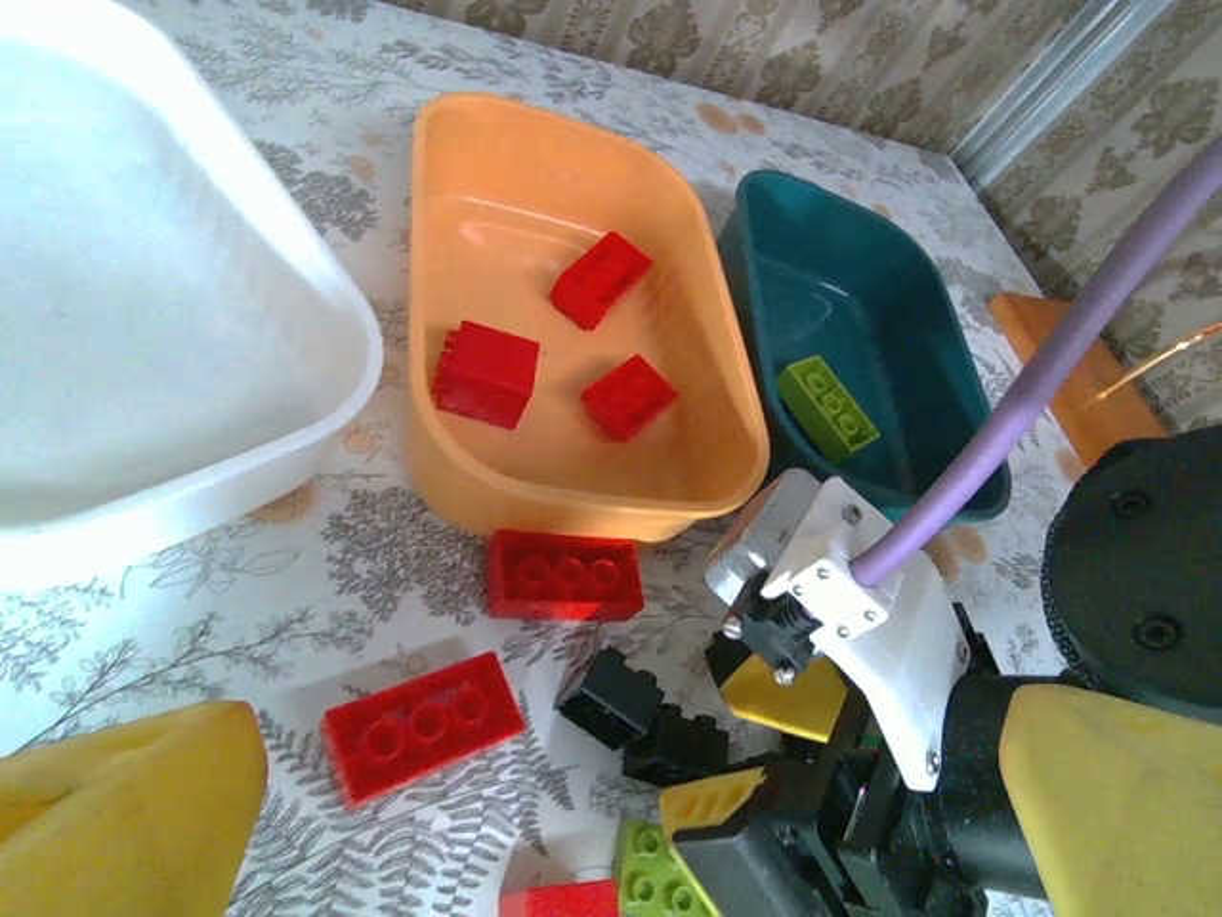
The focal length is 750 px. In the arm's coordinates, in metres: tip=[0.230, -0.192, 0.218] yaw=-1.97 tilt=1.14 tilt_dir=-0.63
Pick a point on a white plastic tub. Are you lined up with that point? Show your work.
White plastic tub: pixel (134, 287)
Where the gripper would land if lowered vertically: (358, 901)
Offset right in the image ≈ -0.139 m
Offset up in the image ≈ 0.221 m
Image right, in the arm's axes = (cos(yaw), sin(yaw)) = (cos(-1.97), sin(-1.97)) = (-0.389, -0.921)
Image up, in the arm's axes = (-sin(yaw), cos(yaw)) = (0.921, -0.389)
Move = offset right × image right + offset up × image up = -0.139 × (-0.389, -0.921) + 0.221 × (0.921, -0.389) = (0.258, 0.042) m
New position = tip + move = (0.230, -0.192) + (0.258, 0.042) = (0.488, -0.150) m
Distance to move = √(0.258² + 0.042²) = 0.261 m
Lined up (within 0.02 m)? 0.261 ≥ 0.02, so no
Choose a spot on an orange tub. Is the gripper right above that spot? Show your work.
Orange tub: pixel (478, 191)
Where the gripper would land if lowered vertically: (358, 901)
Offset right in the image ≈ -0.005 m (as if seen from straight overhead; perspective puts the point's pixel right of the landing spot)
Offset up in the image ≈ 0.352 m
Image right, in the arm's axes = (cos(yaw), sin(yaw)) = (cos(-1.97), sin(-1.97)) = (-0.389, -0.921)
Image up, in the arm's axes = (-sin(yaw), cos(yaw)) = (0.921, -0.389)
Move = offset right × image right + offset up × image up = -0.005 × (-0.389, -0.921) + 0.352 × (0.921, -0.389) = (0.326, -0.132) m
New position = tip + move = (0.230, -0.192) + (0.326, -0.132) = (0.556, -0.324) m
Distance to move = √(0.326² + (-0.132)²) = 0.352 m
Lined up (within 0.02 m)? 0.352 ≥ 0.02, so no
